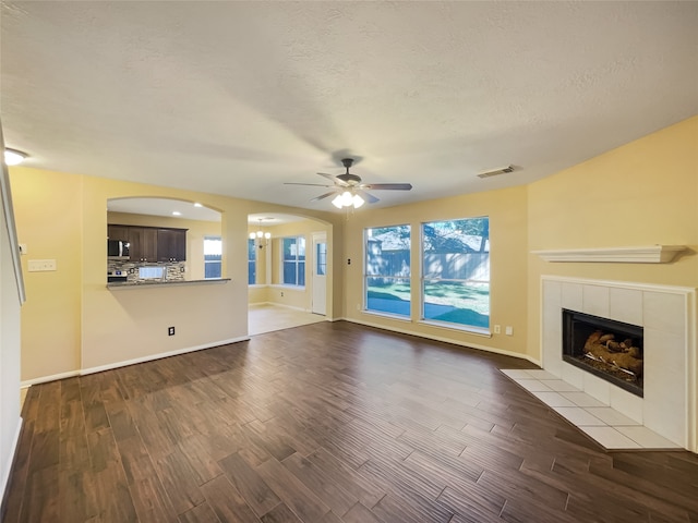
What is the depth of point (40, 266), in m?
3.264
